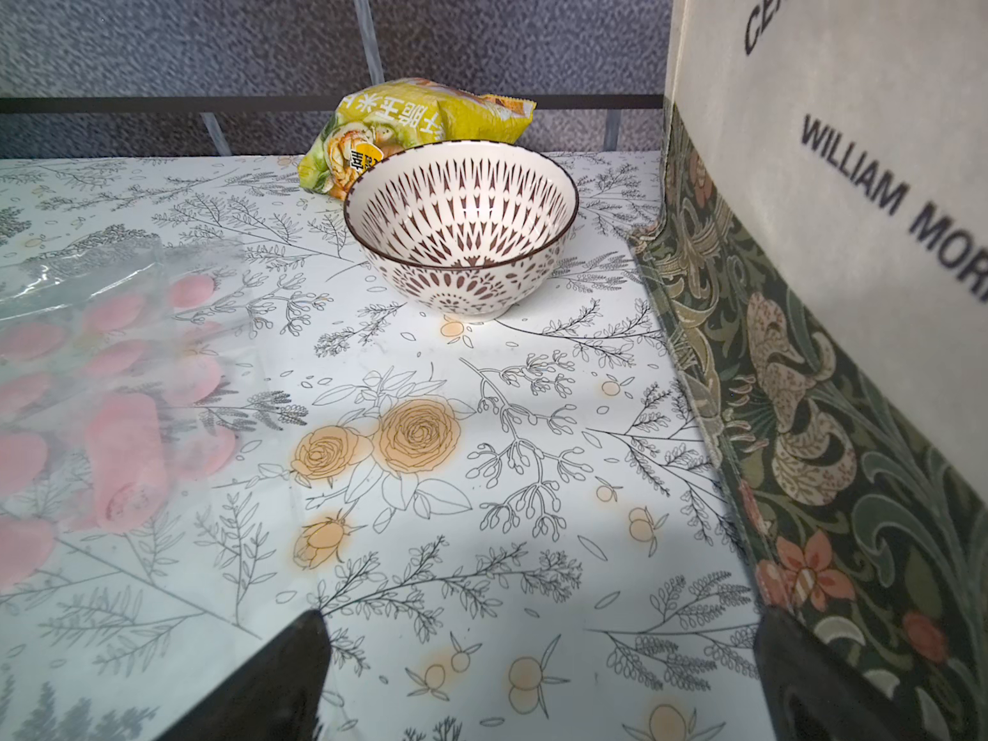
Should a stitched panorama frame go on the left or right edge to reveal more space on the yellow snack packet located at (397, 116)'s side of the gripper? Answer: left
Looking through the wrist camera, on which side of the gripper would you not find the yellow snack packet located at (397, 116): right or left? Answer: right
